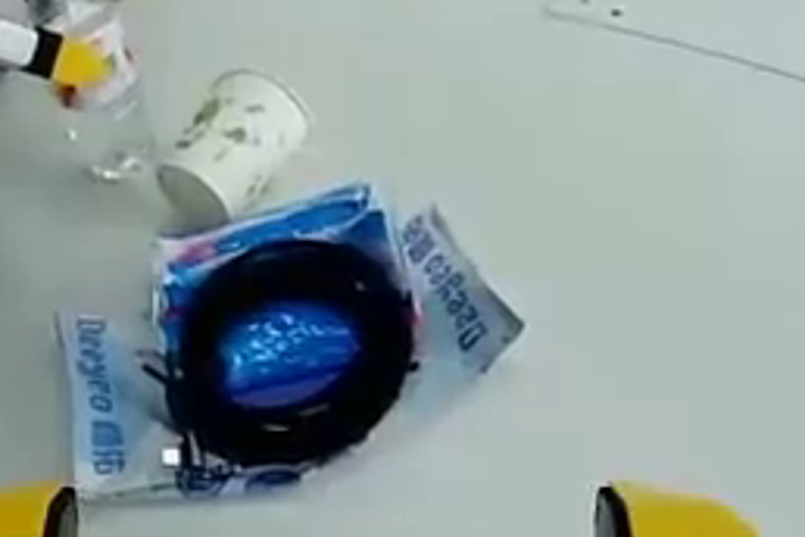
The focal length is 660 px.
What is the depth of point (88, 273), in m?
0.378
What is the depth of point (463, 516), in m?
0.238
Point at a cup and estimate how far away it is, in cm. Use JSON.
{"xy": [248, 126], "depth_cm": 37.3}
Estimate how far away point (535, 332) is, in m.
0.299
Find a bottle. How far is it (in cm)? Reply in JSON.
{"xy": [104, 117], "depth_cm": 41.2}
